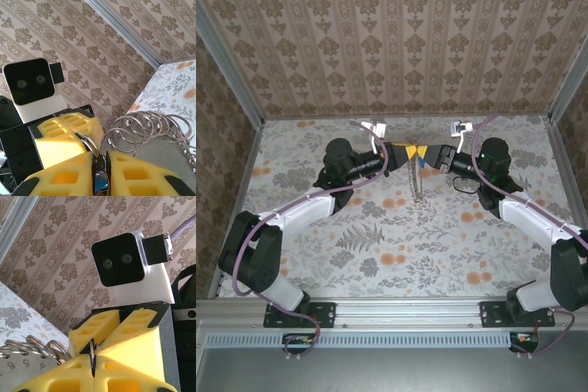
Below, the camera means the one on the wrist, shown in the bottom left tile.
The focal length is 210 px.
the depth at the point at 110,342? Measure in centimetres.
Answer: About 10.5 centimetres from the camera.
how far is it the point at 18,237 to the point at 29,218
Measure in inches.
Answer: Close to 3.1 inches.
